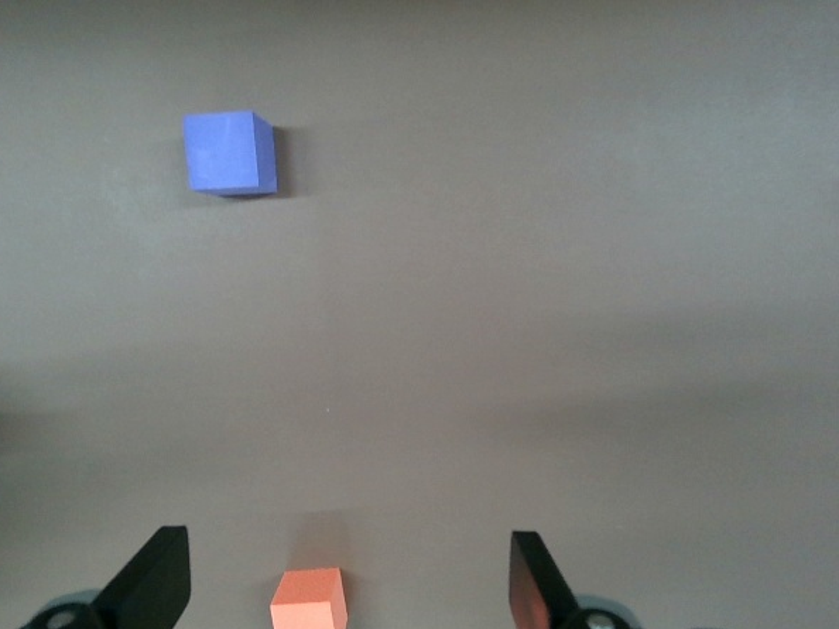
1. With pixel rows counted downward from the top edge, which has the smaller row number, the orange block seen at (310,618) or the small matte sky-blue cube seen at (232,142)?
the small matte sky-blue cube
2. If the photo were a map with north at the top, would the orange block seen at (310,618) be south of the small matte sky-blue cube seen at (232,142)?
yes
